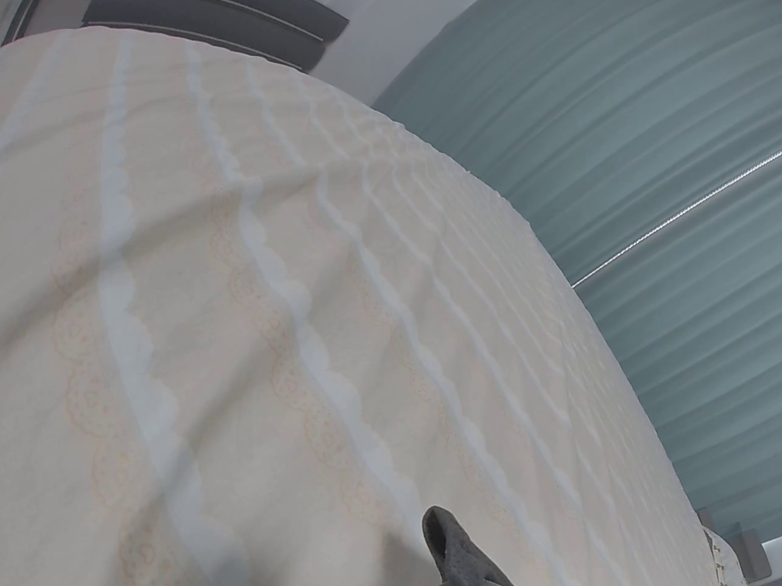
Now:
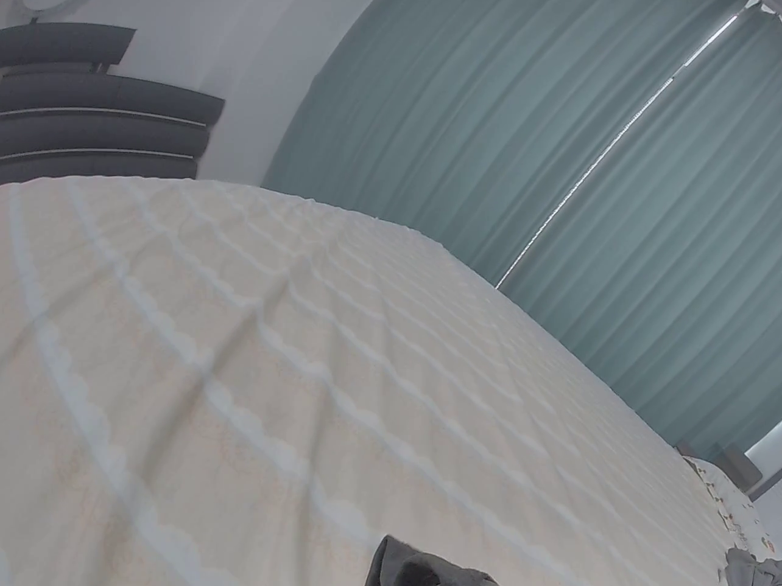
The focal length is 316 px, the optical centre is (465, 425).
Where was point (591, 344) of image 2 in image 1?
[651, 377]
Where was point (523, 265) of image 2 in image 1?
[608, 272]
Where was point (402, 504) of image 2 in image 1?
[334, 551]
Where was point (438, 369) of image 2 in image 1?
[478, 347]
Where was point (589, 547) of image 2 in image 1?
out of view
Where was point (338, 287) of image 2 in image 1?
[387, 209]
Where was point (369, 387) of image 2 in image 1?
[366, 341]
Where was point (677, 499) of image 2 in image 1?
[689, 579]
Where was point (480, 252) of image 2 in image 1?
[567, 245]
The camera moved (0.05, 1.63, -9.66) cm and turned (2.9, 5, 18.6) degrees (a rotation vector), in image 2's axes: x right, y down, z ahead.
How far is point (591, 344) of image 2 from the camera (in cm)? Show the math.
Match in image 1: (651, 377)
Lens distortion: too large to triangulate
Depth: about 152.3 cm
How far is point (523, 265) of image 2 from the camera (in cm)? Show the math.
Match in image 1: (608, 272)
Lens distortion: too large to triangulate
Depth: about 142.8 cm
